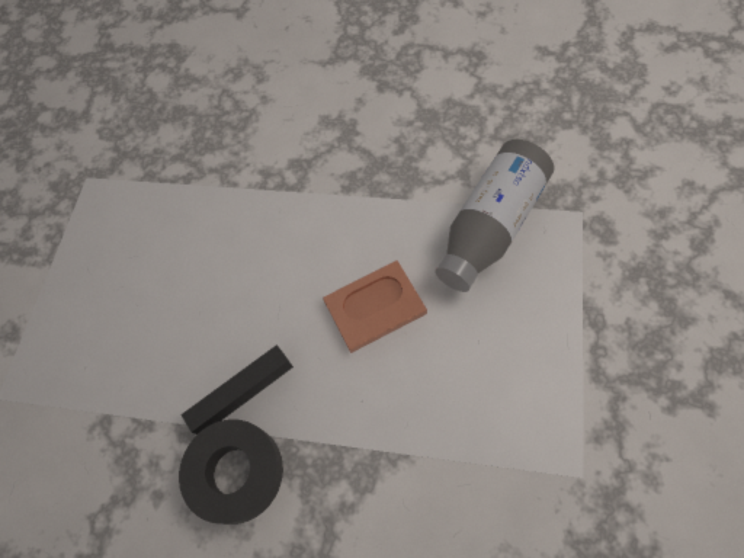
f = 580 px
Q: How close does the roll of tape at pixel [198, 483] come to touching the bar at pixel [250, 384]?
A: 0.004 metres
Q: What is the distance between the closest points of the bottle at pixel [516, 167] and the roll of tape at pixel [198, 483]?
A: 0.173 metres
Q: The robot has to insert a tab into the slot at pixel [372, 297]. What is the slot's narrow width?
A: 0.025 metres
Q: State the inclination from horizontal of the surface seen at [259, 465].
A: 0 deg
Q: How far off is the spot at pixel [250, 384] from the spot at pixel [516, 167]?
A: 0.261 metres
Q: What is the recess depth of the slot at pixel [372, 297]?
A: 0.005 metres
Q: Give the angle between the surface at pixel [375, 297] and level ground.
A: 0 deg
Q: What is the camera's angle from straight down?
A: 25 deg
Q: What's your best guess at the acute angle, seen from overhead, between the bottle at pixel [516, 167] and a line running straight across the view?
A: 57 deg
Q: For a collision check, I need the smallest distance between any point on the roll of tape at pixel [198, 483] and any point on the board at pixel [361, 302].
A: 0.086 metres
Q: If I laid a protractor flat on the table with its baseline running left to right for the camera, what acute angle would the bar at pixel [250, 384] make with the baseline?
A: 37 deg
